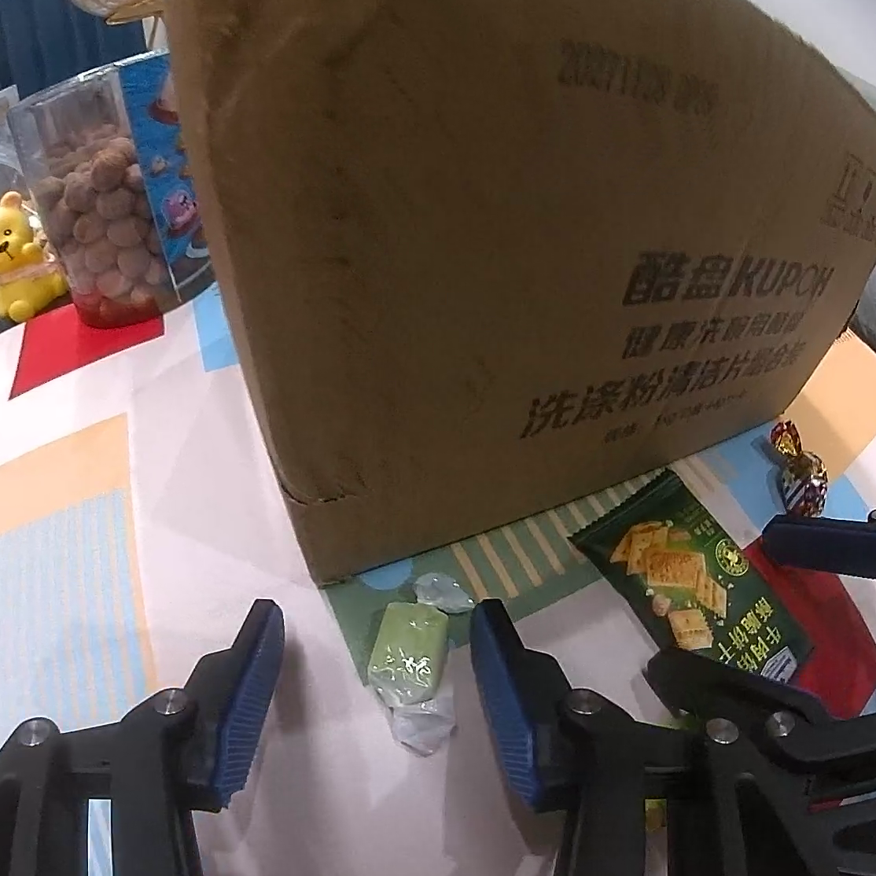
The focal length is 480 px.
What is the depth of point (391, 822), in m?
0.099
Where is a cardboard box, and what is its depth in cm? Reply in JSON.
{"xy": [542, 224], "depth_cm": 6.0}
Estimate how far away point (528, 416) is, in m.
0.100
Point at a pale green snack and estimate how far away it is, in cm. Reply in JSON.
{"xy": [407, 657], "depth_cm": 11.5}
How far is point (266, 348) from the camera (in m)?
0.066
